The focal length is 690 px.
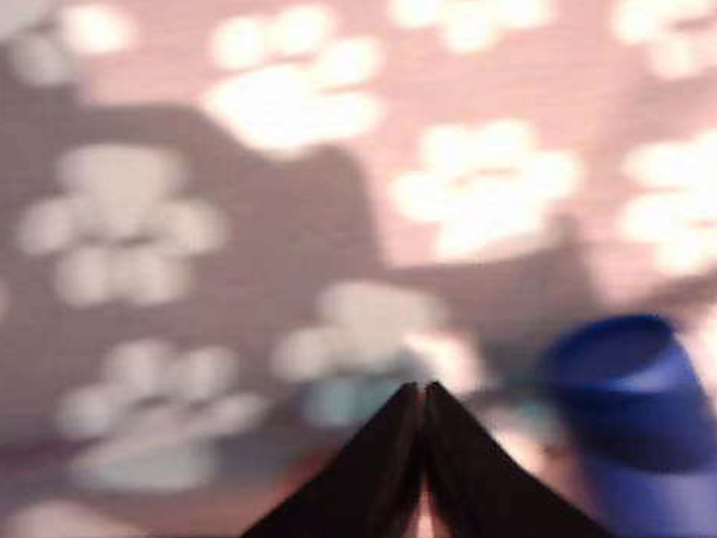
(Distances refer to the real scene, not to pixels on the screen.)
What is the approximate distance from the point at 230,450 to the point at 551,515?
0.223 ft

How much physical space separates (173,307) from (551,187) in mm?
79

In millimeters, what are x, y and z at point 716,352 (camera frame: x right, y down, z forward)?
(71, 17, 136)

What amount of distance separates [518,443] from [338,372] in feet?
0.123

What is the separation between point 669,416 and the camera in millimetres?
112

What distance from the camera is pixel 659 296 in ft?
0.455

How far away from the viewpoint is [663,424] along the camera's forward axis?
0.112m

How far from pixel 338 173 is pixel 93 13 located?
5.7cm

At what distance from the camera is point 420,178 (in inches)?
5.52

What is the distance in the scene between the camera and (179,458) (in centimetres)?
13.0

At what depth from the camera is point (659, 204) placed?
0.461 ft

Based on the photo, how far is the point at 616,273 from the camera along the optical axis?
13.9 centimetres

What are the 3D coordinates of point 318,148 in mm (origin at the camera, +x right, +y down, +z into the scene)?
(-8, -24, 140)

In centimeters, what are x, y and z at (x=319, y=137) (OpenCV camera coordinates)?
(-0.8, -2.6, 14.0)

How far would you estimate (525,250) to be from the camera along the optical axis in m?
0.140

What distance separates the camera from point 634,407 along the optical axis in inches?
4.46

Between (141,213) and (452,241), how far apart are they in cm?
6.1

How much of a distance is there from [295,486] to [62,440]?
44mm
